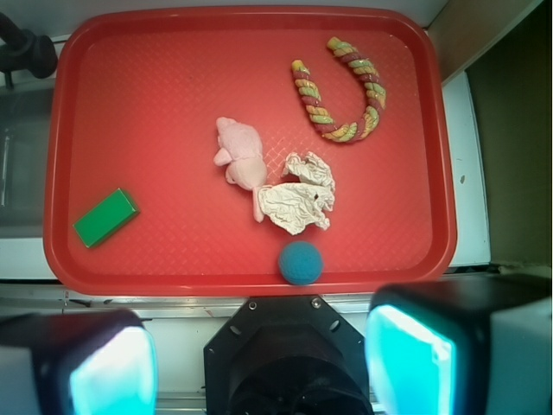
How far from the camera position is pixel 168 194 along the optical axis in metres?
0.303

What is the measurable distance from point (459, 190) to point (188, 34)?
0.360 meters

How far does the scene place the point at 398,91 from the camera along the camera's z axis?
32.0 cm

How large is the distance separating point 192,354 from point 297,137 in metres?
0.255

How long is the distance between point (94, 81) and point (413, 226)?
1.292 ft

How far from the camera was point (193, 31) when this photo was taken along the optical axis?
1.048 ft

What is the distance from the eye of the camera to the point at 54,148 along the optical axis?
29.0 cm

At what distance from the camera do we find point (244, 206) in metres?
0.305

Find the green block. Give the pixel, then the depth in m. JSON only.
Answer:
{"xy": [104, 217], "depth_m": 0.289}

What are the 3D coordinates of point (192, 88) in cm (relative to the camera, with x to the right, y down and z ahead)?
(-7.8, -13.7, 31.3)

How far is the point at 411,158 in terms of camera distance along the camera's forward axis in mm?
315

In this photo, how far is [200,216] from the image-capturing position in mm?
303

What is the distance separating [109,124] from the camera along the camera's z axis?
0.307 meters

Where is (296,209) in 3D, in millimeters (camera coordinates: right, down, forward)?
(34, -2, 283)
